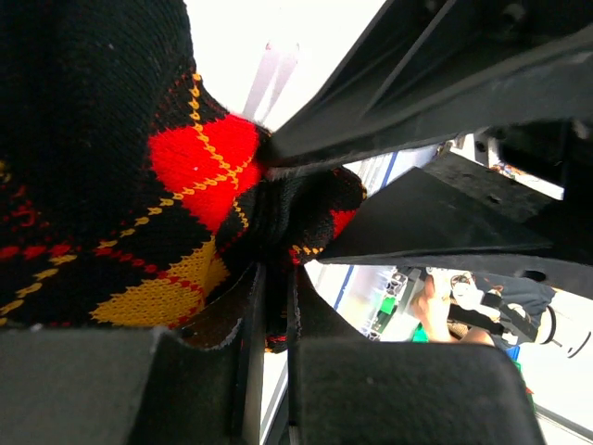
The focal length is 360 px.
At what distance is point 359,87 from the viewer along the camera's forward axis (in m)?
0.115

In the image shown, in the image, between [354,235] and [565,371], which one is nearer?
[354,235]

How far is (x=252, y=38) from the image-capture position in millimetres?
111

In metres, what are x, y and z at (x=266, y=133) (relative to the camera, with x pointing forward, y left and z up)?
(0.118, 0.009, 0.030)

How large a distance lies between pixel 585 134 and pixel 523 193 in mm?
29

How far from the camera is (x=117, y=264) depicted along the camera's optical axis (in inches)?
3.16

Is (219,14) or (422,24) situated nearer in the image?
(219,14)

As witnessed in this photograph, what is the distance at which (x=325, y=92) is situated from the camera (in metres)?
0.117

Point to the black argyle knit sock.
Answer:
[103, 139]

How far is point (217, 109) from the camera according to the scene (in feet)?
0.310

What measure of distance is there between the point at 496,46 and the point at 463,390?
0.099 metres

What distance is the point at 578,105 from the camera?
7.7 cm

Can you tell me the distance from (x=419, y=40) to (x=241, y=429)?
10.4 cm

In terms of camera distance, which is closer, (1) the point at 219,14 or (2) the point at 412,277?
(1) the point at 219,14

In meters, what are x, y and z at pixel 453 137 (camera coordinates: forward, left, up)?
(0.095, -0.042, 0.023)

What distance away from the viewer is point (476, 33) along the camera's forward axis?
0.102 meters

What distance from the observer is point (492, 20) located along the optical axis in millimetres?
98

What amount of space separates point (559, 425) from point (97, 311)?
2680 mm
